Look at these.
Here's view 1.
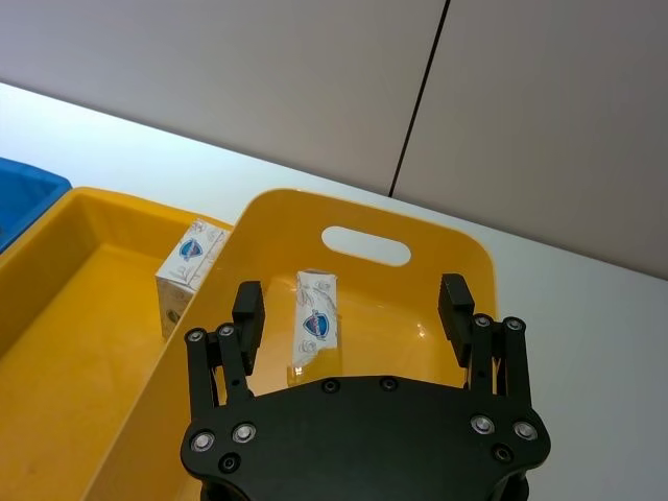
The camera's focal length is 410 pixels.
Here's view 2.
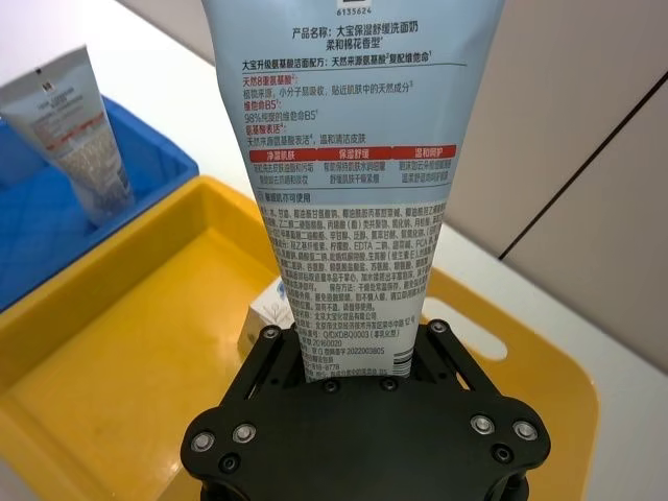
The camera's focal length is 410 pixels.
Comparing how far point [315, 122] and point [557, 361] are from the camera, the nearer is point [315, 122].
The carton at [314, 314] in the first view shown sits 10.8 inches from the camera.
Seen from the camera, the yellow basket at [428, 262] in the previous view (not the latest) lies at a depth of 13.9 inches.
